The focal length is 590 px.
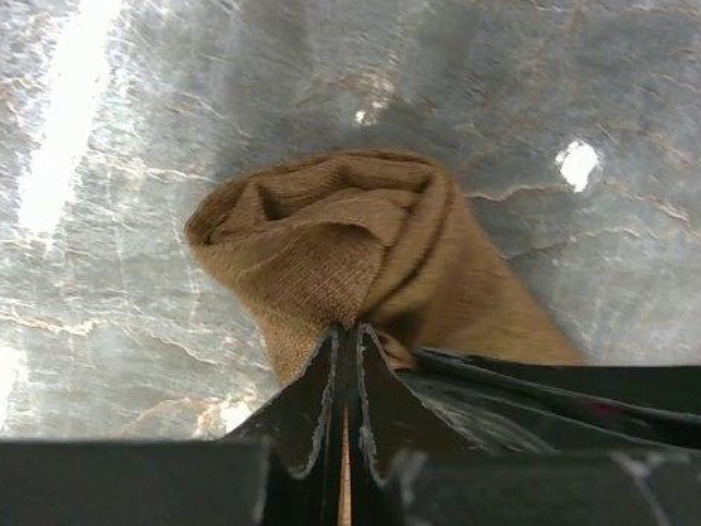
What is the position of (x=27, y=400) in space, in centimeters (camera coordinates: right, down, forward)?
(-10.4, 4.4, 18.8)

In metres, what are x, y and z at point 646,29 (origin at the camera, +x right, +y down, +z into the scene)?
(0.085, -0.067, 0.167)

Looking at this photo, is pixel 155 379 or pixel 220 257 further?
pixel 155 379

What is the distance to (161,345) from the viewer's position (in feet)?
0.614

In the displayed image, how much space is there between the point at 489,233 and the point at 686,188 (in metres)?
0.071

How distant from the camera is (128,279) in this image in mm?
174

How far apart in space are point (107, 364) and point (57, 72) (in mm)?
90

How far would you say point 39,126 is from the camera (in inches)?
5.85

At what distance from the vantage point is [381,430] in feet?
0.274

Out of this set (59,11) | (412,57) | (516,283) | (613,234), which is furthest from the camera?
(613,234)

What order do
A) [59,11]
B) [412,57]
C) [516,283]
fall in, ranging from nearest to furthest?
[59,11], [412,57], [516,283]

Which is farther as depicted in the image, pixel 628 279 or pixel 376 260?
pixel 628 279

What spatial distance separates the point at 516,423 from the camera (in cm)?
13.2

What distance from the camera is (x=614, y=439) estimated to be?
118mm

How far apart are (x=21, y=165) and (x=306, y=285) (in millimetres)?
81

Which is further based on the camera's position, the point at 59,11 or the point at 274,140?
the point at 274,140

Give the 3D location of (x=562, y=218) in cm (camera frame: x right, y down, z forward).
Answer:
(7.0, -1.5, 19.3)

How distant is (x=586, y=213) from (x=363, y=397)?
12.9 cm

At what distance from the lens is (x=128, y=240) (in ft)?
0.551

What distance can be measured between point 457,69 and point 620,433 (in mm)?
102

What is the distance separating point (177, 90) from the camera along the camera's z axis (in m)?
0.151

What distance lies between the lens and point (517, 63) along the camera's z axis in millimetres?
165
